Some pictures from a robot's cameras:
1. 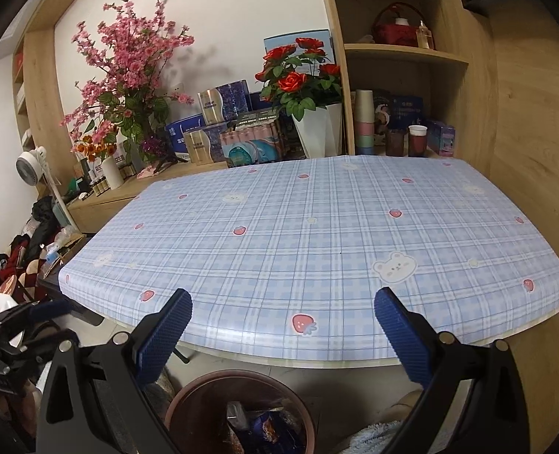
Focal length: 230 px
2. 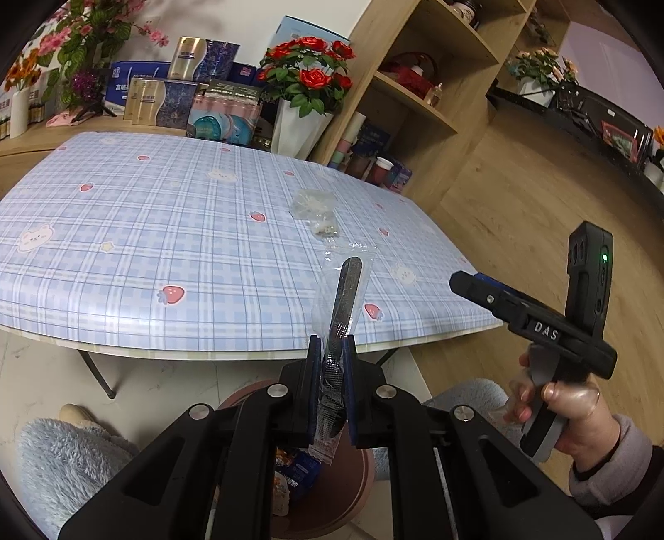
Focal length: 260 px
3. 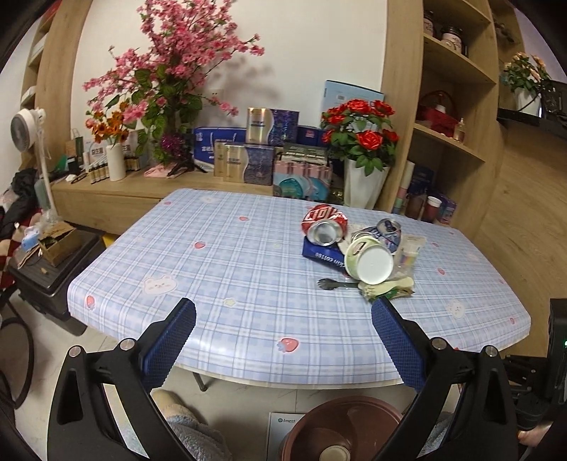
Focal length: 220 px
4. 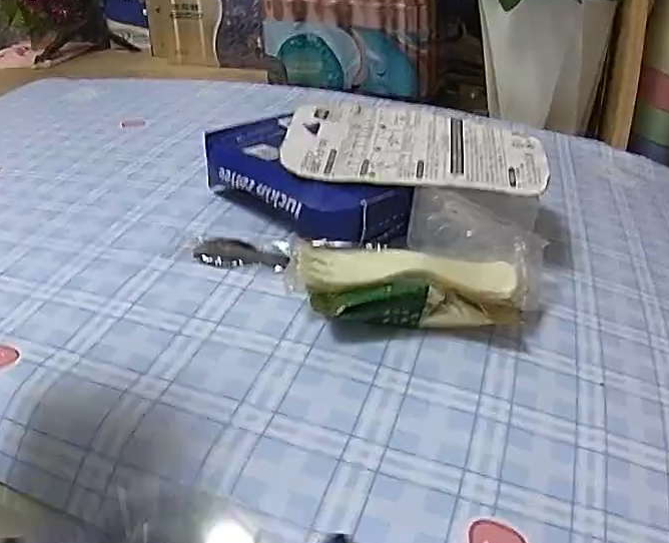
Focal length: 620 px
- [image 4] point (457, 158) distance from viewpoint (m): 0.38
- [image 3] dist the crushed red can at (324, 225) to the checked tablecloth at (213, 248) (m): 0.24
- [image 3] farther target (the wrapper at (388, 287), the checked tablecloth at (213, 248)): checked tablecloth
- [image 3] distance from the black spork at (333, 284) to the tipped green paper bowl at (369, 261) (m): 0.08
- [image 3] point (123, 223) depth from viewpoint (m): 0.86
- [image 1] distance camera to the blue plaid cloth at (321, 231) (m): 0.39
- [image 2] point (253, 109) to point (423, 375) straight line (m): 1.13
